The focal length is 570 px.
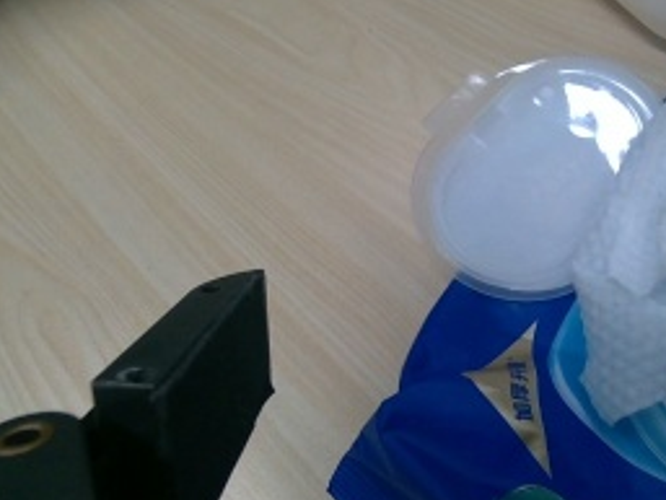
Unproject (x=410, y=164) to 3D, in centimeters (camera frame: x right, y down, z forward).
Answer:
(3.2, -3.5, 22.9)

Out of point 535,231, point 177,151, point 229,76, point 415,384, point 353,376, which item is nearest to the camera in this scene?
point 415,384

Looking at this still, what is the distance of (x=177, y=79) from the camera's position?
0.951 feet

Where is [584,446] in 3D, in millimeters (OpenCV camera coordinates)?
(57, 45, 121)

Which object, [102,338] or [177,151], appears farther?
[177,151]

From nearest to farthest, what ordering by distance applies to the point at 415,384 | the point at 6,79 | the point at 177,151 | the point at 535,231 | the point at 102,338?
1. the point at 415,384
2. the point at 535,231
3. the point at 102,338
4. the point at 177,151
5. the point at 6,79

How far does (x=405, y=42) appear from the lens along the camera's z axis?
0.891 ft

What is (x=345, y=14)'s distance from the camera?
11.56 inches

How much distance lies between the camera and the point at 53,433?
0.220 ft

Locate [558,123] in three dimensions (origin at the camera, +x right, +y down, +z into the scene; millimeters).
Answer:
(70, -40, 168)

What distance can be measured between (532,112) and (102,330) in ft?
0.549

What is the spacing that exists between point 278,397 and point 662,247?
123mm

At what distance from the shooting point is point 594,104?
16.7cm

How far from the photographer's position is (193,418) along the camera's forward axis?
2.92 inches

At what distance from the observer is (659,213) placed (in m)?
0.131

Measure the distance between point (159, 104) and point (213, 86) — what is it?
2.6cm

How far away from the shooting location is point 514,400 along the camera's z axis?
0.413 feet

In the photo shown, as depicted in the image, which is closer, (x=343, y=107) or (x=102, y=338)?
(x=102, y=338)

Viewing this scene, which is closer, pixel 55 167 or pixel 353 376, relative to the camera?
pixel 353 376

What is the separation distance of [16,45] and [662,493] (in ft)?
1.195

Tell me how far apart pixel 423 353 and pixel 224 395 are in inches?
2.66

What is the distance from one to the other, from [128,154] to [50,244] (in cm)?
5.1

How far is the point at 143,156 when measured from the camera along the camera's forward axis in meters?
0.263
